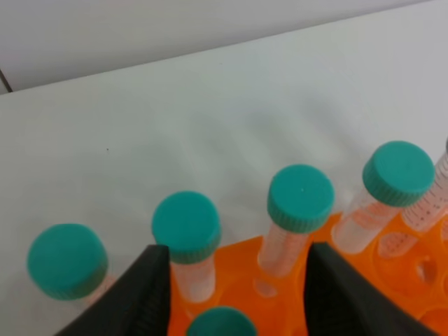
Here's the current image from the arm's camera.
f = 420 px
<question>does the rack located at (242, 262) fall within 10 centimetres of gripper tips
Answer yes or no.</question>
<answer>yes</answer>
